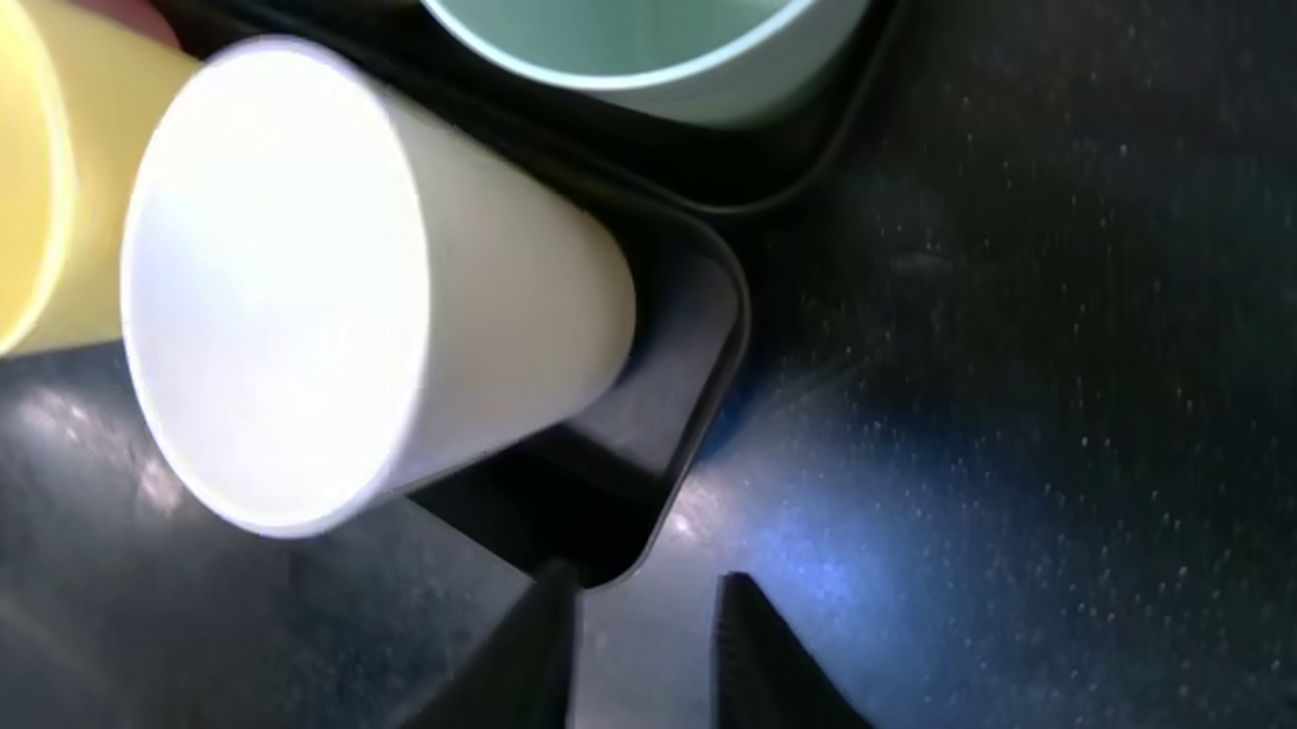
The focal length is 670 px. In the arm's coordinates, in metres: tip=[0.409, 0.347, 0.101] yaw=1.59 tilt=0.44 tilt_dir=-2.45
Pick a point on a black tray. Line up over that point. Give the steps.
Black tray: pixel (679, 406)
Spot straight below the gripper: (743, 449)
Offset right in the image ≈ -0.019 m
Offset up in the image ≈ 0.010 m
Image right, in the arm's axes = (cos(yaw), sin(yaw)) = (cos(1.59), sin(1.59)) = (-0.019, 1.000)
Image up, in the arm's axes = (-sin(yaw), cos(yaw)) = (-1.000, -0.019)
Move = offset right × image right + offset up × image up = -0.019 × (-0.019, 1.000) + 0.010 × (-1.000, -0.019) = (-0.010, -0.019) m
Goal = tip + move = (0.409, 0.347) + (-0.010, -0.019) = (0.399, 0.328) m
Distance to move = √((-0.010)² + (-0.019)²) = 0.021 m
Lined up before moving (within 0.02 m)? 0.021 ≥ 0.02, so no
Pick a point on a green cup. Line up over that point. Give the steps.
Green cup: pixel (631, 41)
Spot straight below the gripper: (743, 449)
Offset right in the image ≈ -0.033 m
Offset up in the image ≈ 0.107 m
Image right, in the arm's axes = (cos(yaw), sin(yaw)) = (cos(1.59), sin(1.59)) = (-0.019, 1.000)
Image up, in the arm's axes = (-sin(yaw), cos(yaw)) = (-1.000, -0.019)
Move = offset right × image right + offset up × image up = -0.033 × (-0.019, 1.000) + 0.107 × (-1.000, -0.019) = (-0.106, -0.035) m
Goal = tip + move = (0.409, 0.347) + (-0.106, -0.035) = (0.303, 0.312) m
Distance to move = √((-0.106)² + (-0.035)²) = 0.112 m
Lined up before moving (within 0.02 m)? 0.112 ≥ 0.02, so no
